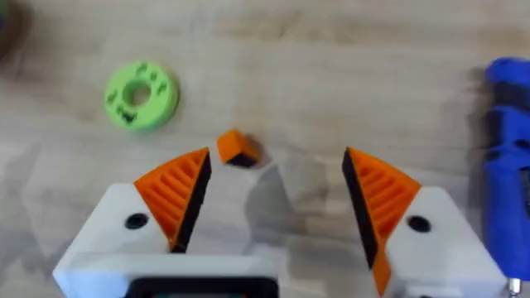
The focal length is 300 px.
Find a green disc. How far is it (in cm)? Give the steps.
Position in the image: (138, 116)
Edges: (104, 96), (177, 96)
Size in the image = 177 - 104 = 73 px
True size: about 9.1 cm
Depth = focal length * true size / size in the image = 300 * 9.1 / 73 = 37.4 cm
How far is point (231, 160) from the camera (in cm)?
26.7
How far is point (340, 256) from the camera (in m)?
0.314
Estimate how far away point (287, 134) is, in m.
0.345
